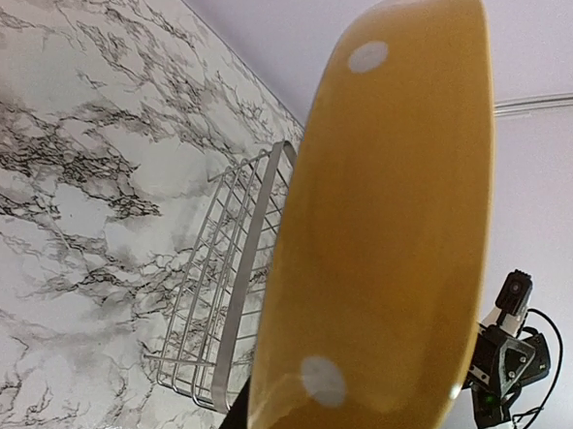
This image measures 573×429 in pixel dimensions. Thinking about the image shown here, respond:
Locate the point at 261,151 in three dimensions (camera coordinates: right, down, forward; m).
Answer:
(-0.045, -0.112, 0.577)

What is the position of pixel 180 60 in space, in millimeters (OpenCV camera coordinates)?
(-142, -205, 389)

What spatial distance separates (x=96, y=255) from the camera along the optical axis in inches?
9.74

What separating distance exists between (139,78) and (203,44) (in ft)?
0.556

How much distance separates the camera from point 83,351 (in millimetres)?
215

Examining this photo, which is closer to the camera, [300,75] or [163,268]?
[163,268]

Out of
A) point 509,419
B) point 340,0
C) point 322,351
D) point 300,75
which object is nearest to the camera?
point 322,351

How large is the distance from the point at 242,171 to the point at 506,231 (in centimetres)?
64.2

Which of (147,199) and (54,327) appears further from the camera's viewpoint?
(147,199)

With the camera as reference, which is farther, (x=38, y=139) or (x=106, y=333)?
(x=106, y=333)

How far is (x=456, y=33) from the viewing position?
5.5 cm

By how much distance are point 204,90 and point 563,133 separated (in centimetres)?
89.5

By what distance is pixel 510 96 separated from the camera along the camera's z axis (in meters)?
0.688

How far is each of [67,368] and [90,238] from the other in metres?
0.110

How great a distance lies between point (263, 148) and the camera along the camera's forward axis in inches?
23.00

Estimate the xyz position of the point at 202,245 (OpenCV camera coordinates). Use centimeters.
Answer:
(-10.2, 3.7, 38.8)

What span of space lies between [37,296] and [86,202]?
91 mm

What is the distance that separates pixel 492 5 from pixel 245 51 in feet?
1.518

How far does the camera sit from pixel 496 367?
0.831 ft

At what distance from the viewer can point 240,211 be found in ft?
1.469

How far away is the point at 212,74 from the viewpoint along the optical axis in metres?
0.457

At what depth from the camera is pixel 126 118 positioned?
0.297 meters

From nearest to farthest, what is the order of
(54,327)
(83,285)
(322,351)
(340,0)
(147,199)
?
(322,351), (54,327), (83,285), (147,199), (340,0)
